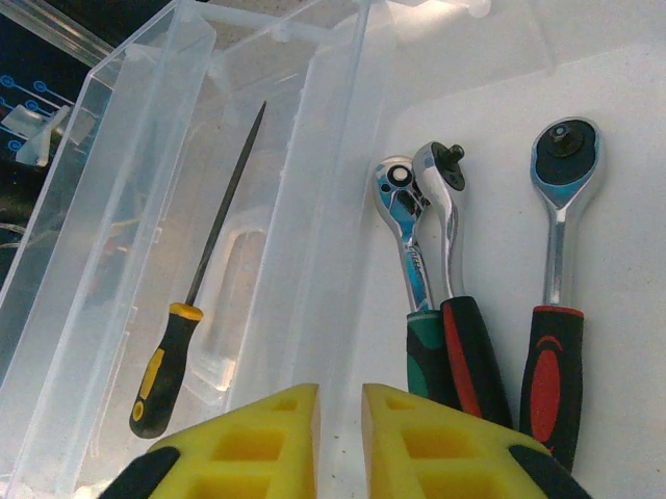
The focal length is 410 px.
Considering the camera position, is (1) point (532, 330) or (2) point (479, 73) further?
(2) point (479, 73)

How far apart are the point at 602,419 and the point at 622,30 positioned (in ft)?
0.537

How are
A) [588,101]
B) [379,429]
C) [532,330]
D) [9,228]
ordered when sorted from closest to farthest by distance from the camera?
[379,429]
[532,330]
[588,101]
[9,228]

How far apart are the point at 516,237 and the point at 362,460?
129mm

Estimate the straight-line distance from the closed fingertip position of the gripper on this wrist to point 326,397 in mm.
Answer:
134

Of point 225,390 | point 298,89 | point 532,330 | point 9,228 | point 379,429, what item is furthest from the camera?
point 9,228

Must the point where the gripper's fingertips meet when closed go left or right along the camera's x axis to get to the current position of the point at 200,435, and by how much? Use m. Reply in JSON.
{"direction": "left", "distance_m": 0.024}

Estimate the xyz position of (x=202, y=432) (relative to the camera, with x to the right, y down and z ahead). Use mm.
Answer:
(-22, 30, 68)

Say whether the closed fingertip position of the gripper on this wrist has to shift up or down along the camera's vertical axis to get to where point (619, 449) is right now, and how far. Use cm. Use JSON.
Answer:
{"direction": "down", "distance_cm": 3.3}

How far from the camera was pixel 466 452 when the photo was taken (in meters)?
0.066

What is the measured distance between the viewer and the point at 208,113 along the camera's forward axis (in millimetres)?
234

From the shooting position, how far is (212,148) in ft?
0.765

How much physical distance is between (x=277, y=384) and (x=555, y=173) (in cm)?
14.9

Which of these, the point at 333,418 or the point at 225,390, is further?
the point at 225,390

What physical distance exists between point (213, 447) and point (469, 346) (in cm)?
12.6

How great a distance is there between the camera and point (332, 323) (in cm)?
21.9

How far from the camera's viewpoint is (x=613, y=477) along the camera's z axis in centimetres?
13.8

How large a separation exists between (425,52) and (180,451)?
0.205m

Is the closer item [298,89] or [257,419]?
[257,419]

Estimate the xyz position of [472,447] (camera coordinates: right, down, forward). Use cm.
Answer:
(2.2, 3.1, 6.4)

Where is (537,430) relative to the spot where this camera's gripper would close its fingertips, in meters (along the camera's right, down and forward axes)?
(0.071, 0.029, 0.051)

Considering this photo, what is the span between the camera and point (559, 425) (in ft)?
0.465

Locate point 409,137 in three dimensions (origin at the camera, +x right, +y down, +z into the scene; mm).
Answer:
(44, -69, 241)

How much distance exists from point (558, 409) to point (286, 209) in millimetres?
134

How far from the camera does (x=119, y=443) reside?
0.191 meters

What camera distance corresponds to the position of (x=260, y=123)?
21.8 cm

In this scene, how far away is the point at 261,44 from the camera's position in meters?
0.206
